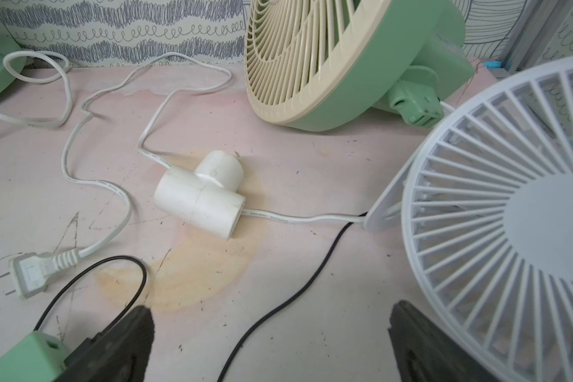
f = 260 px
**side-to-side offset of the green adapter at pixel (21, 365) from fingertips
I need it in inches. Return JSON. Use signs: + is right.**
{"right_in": -5.1}

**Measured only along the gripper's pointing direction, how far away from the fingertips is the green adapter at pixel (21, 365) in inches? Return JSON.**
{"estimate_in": 0.6}

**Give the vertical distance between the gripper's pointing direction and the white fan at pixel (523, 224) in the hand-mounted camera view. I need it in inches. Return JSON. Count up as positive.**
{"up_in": 0.9}

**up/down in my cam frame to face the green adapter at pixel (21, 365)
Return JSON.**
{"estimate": "down"}

